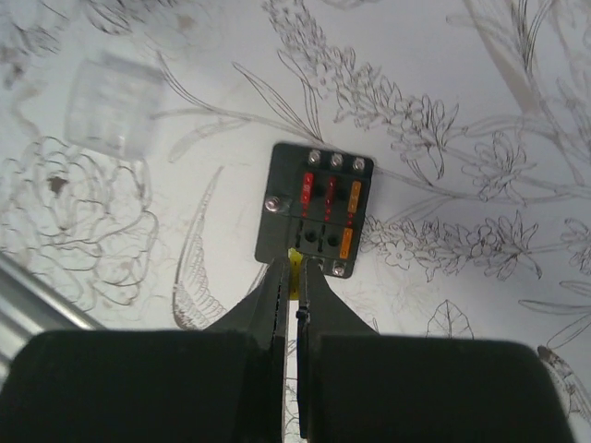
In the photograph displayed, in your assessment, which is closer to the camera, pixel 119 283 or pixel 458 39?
pixel 458 39

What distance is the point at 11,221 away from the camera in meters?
0.279

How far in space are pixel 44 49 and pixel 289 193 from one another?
0.211 meters

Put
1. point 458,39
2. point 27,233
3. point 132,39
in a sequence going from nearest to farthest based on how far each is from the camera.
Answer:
1. point 458,39
2. point 132,39
3. point 27,233

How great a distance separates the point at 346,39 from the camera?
0.798 feet

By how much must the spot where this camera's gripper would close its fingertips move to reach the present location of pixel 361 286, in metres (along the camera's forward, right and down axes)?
(0.109, 0.050, 0.027)

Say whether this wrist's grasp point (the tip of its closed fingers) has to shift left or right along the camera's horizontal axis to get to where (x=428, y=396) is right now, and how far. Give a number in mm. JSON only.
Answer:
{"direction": "right", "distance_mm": 17}

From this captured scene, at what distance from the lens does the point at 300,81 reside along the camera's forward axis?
249mm

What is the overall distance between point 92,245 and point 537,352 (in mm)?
333

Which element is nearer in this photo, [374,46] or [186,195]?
[374,46]

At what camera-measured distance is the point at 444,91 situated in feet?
0.789

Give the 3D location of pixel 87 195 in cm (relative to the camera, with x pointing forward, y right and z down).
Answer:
(27.1, -15.9, -2.2)

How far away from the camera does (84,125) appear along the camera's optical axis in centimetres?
26.6

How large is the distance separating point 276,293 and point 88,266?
0.234 metres

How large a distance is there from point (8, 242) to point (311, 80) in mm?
264

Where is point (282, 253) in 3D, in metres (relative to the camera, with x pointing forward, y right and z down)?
(0.257, -0.012, 0.021)

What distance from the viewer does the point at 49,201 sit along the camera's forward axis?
27.5cm

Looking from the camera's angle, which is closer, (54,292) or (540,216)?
(540,216)

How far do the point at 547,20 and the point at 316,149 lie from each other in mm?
168

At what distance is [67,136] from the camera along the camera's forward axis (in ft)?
0.881

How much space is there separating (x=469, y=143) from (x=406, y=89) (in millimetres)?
56

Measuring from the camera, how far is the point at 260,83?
0.251 metres

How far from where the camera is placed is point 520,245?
0.803 feet

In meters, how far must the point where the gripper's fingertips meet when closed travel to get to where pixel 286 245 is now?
0.106

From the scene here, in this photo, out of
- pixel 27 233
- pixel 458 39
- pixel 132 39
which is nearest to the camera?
pixel 458 39

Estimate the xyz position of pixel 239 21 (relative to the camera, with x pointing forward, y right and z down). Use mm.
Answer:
(249, -41, -140)

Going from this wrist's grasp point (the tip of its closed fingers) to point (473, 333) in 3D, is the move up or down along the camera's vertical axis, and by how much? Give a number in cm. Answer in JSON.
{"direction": "down", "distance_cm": 5.9}
